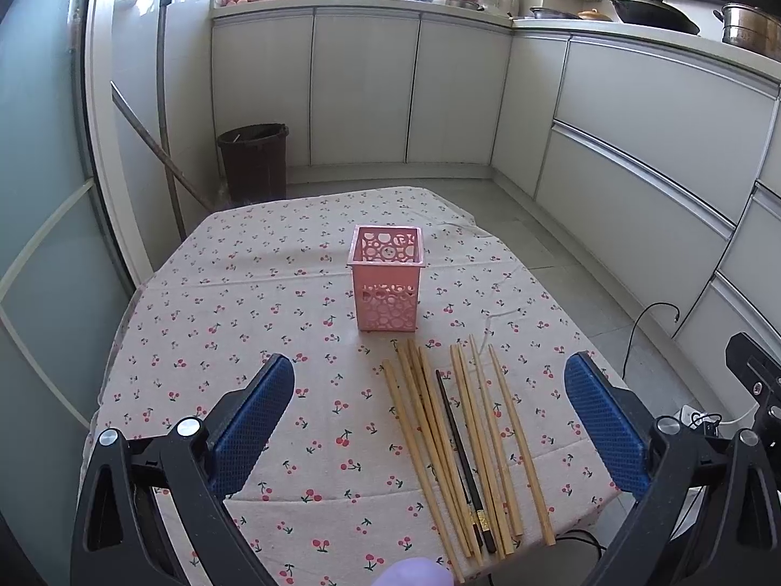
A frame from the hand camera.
The maximum extent of the pink perforated square holder is roughly 12.1 cm.
The distance between the lens and the dark bin is 90.4 cm.
Width-wise, the pink perforated square holder comes in at 6.7 cm.
The cherry-print tablecloth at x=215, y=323 lies at roughly 34.5 cm from the camera.
